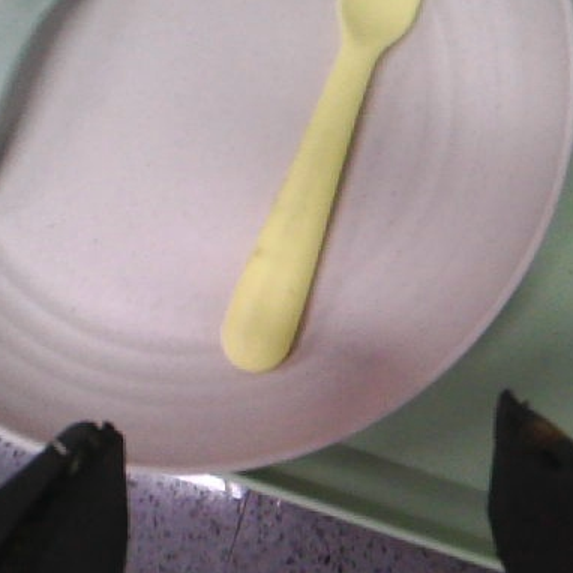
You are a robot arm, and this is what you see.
Query: What planar nudge makes the fingers point straight at the fork at pixel (324, 182)? Report lengths in inches.
Result: Right: 0.3 inches, then up: 0.6 inches
